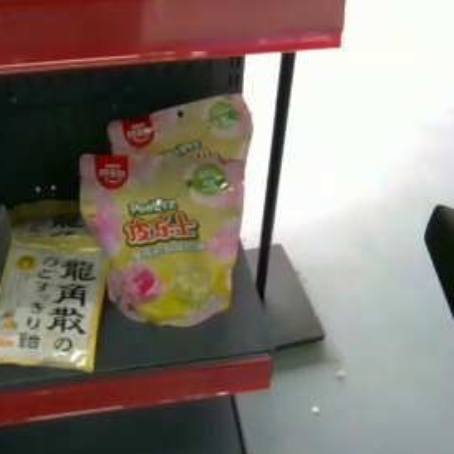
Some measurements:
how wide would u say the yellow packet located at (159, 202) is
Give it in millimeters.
It's about 154 mm across.
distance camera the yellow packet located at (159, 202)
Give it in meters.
0.564 m or so.
